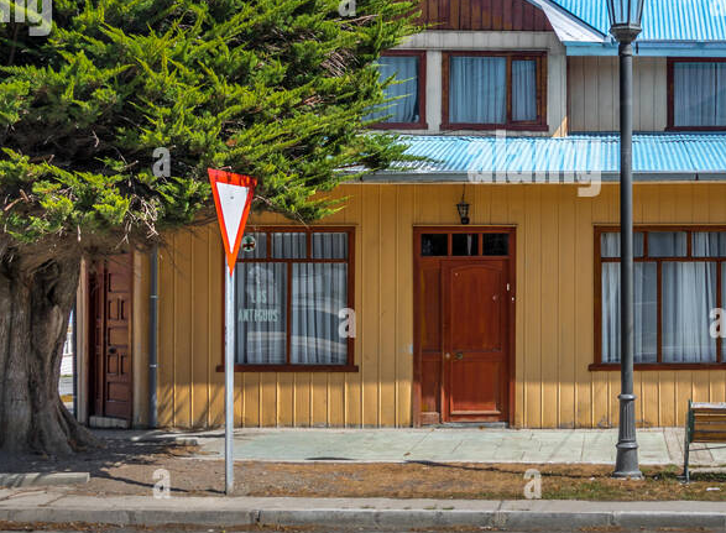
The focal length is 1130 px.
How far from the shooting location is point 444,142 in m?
16.3

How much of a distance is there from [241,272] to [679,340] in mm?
6215

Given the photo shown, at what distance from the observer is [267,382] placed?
16.3 m

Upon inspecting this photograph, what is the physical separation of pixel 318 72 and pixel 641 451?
5801mm

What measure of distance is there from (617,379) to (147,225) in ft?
23.9

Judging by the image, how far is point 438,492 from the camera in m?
10.9

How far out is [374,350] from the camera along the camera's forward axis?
15924mm

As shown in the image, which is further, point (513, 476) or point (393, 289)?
point (393, 289)

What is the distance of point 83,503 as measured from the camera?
10.9 meters

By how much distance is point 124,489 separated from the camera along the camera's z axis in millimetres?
11649

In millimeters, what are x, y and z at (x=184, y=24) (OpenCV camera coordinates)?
(-1659, -2299, 11019)

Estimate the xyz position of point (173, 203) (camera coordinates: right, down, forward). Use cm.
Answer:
(-171, -59, 1080)

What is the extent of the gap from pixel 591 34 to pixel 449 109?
7.91 feet

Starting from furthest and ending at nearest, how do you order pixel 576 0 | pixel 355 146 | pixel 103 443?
1. pixel 576 0
2. pixel 103 443
3. pixel 355 146

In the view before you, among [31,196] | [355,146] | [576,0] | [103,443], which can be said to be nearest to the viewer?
[31,196]

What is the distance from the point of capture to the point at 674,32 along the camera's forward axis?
55.5ft

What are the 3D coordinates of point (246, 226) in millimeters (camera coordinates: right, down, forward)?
(-1608, -569, 16467)

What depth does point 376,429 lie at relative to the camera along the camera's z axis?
15.8 meters

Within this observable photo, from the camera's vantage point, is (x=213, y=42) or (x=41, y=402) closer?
(x=213, y=42)

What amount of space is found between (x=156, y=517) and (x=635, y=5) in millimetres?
6674

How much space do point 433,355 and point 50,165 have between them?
6.83 meters

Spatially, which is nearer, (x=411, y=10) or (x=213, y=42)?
(x=213, y=42)

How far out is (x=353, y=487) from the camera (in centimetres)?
1128
